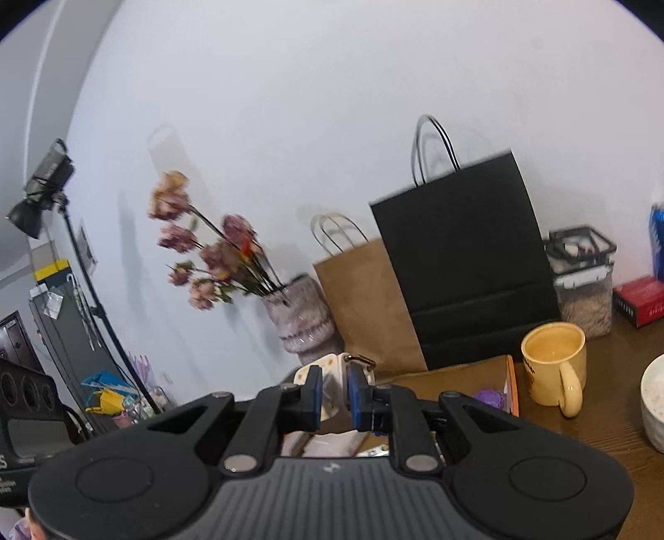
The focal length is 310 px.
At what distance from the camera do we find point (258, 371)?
1047mm

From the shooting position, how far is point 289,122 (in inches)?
23.62

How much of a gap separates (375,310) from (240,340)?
59.0 cm

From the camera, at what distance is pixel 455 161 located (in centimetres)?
44.7

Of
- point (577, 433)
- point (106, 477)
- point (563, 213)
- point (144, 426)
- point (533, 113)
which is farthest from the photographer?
point (563, 213)

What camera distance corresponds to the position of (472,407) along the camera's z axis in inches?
3.19

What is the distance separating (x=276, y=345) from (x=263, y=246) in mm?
315

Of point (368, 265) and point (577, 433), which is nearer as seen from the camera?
point (577, 433)

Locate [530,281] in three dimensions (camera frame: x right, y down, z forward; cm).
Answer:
(29.6, -2.8, 39.6)

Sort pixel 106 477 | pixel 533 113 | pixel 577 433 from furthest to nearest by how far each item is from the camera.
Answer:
pixel 533 113 > pixel 577 433 > pixel 106 477

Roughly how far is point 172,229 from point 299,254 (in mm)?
308

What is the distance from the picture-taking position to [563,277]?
14.49 inches

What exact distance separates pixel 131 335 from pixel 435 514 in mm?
2090

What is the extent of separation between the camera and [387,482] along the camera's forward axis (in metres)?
0.050

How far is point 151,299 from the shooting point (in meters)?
1.278

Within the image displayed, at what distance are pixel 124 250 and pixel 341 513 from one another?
161.5 cm

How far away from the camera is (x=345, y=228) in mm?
648

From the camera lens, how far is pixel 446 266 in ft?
1.524

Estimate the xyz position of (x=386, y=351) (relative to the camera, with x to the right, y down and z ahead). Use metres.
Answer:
(0.108, 0.106, 0.618)

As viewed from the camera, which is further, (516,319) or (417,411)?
(516,319)

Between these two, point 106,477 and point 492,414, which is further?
point 492,414

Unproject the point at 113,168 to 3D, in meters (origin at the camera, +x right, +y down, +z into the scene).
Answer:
(-1.011, -0.602, 1.060)

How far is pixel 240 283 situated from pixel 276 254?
130mm
